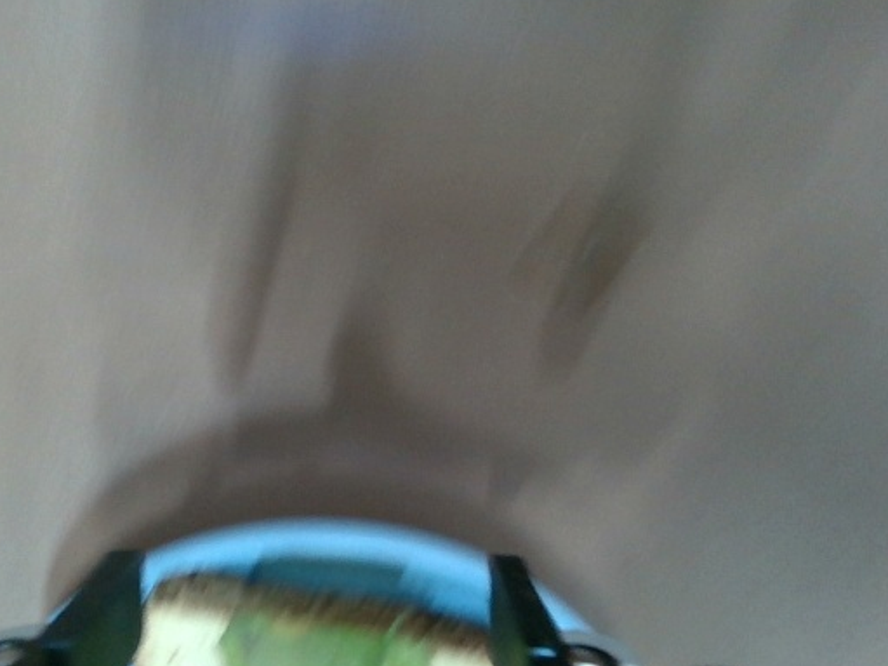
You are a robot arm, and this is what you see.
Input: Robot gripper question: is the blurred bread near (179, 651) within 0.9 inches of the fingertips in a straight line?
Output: No.
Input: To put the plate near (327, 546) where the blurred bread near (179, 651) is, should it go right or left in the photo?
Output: Left.
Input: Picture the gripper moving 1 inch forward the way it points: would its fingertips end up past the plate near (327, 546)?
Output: Yes.
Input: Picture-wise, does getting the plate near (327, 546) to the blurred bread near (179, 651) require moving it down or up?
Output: Down.
